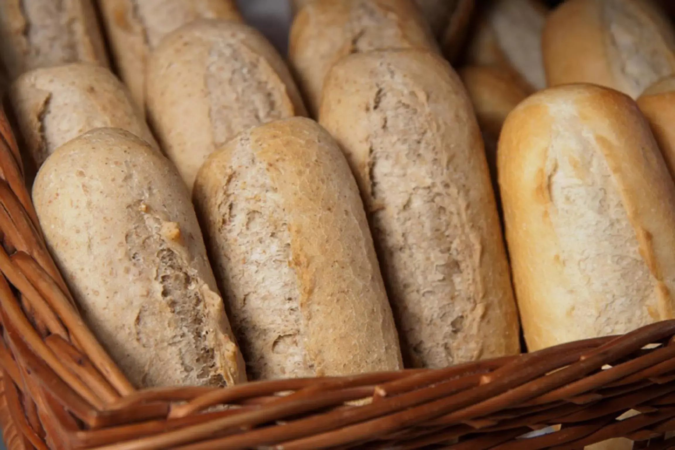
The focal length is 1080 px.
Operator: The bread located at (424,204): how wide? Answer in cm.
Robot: 6.1 cm
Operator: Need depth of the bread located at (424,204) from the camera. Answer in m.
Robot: 0.522 m
